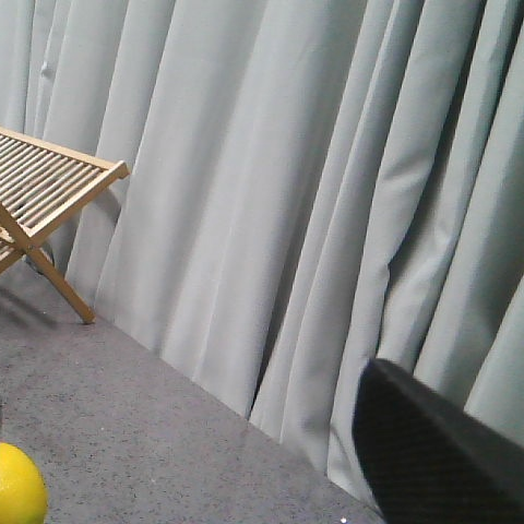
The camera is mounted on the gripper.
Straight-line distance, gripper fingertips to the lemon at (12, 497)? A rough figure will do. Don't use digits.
twelve inches

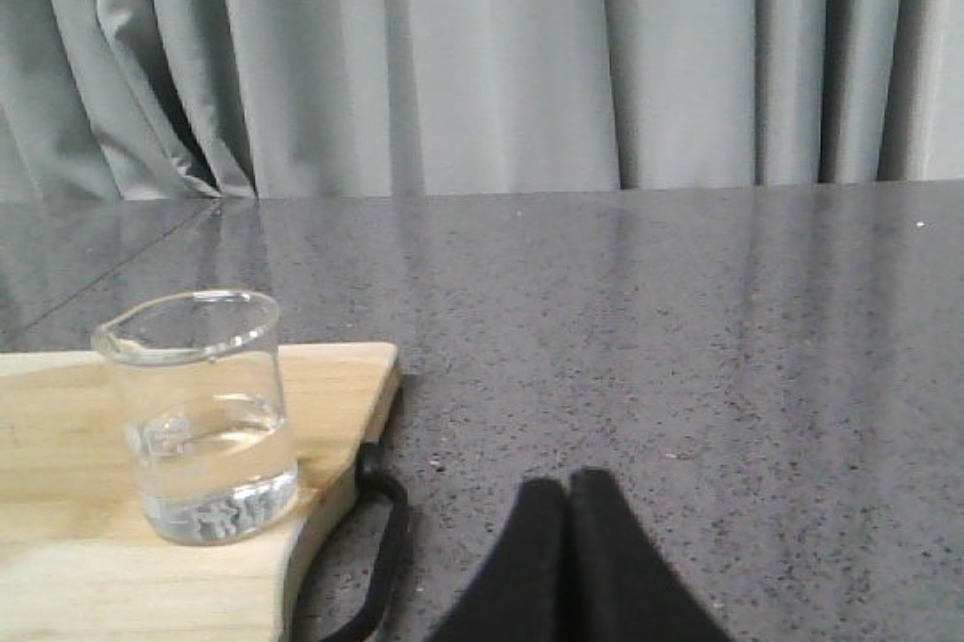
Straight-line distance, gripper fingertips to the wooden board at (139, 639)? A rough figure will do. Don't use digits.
six inches

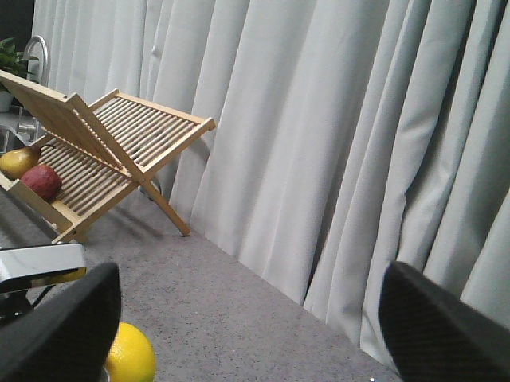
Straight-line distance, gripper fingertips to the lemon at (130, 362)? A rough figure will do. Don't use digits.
twelve inches

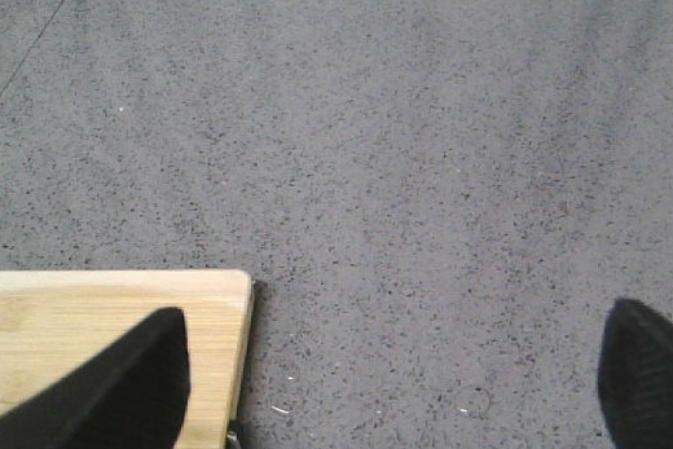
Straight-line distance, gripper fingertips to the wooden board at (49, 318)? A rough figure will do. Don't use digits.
eleven inches

